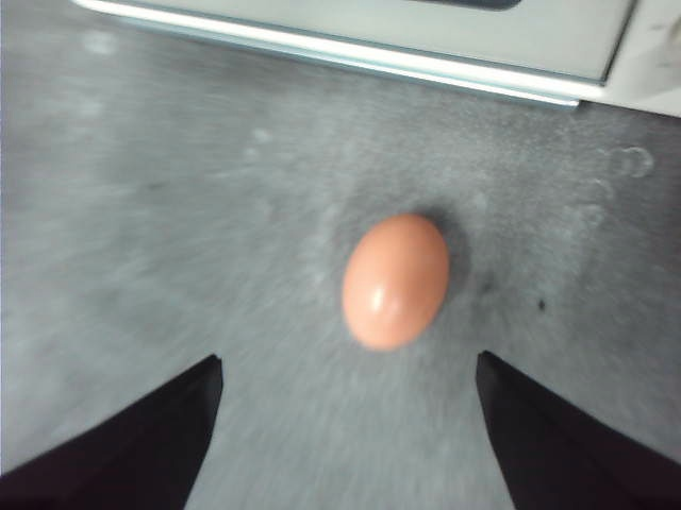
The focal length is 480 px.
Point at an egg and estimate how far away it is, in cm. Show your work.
Pixel: (396, 281)
Opposite edges: (395, 216), (395, 347)
Size in pixels = 347 − 216 = 131 px
Actual size ≈ 5.6 cm
Depth = focal length × actual size ÷ size in pixels = 480 × 5.6 ÷ 131 = 20.5 cm
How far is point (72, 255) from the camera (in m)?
0.285
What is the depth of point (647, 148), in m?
0.215
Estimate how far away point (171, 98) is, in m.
0.292
